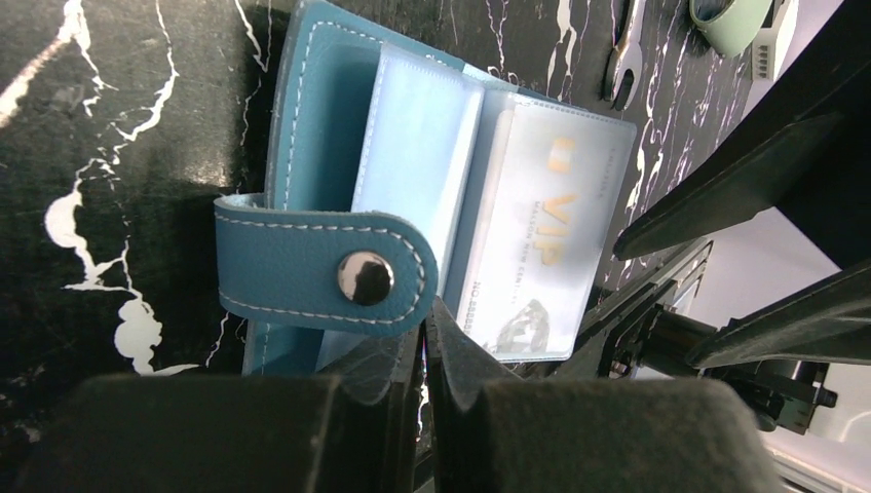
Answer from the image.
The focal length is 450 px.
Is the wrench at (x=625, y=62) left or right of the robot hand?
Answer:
Right.
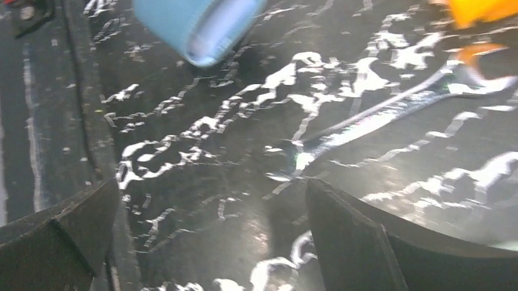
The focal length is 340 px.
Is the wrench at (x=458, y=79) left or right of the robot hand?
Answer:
Right.
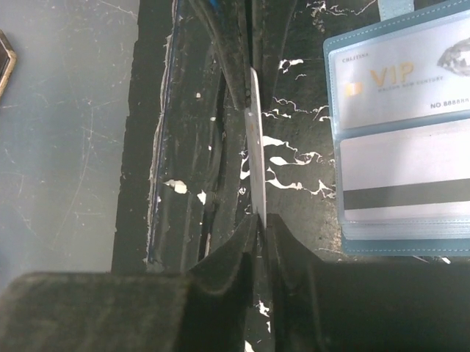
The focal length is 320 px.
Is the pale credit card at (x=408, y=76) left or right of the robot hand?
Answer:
Right.
